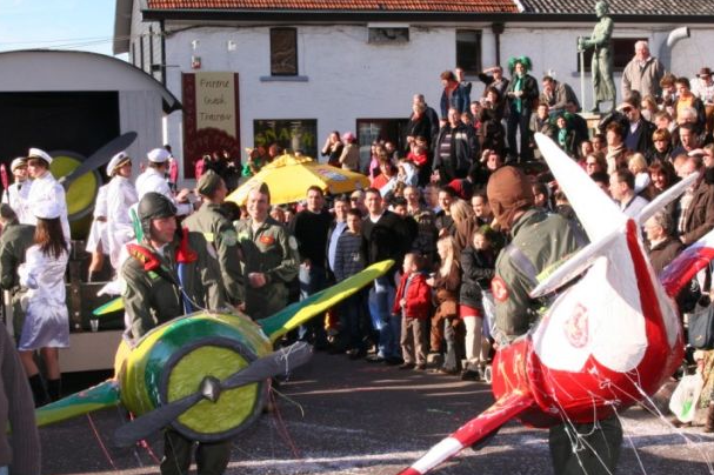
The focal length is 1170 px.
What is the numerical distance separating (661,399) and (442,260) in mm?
3431

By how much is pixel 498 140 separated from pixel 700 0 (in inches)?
866

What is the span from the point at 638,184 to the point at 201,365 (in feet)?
21.5

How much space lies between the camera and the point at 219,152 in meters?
32.5

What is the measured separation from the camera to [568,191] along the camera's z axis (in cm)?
543

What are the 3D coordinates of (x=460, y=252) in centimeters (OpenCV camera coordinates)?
(110, 16, 1250)

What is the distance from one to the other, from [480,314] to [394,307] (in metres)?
1.63

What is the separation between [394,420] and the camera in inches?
400

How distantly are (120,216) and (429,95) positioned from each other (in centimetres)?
2253

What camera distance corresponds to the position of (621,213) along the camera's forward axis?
17.5 feet

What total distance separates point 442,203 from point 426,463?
24.8 ft

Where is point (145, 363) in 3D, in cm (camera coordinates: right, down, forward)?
(-125, 75, 694)

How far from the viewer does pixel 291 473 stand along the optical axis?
8250 millimetres

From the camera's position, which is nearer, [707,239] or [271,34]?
[707,239]

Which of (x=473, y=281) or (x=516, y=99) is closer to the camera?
(x=473, y=281)

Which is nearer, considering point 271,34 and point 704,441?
point 704,441

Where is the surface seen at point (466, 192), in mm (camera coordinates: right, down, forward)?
(1472, -607, 15810)

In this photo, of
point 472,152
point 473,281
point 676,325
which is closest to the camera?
point 676,325

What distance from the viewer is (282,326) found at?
7.73 meters

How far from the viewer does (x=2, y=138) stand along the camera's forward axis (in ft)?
54.8

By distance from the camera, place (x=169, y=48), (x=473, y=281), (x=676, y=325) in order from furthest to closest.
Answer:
(x=169, y=48) > (x=473, y=281) > (x=676, y=325)

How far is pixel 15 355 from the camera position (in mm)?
5075

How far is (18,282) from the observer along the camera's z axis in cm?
1078
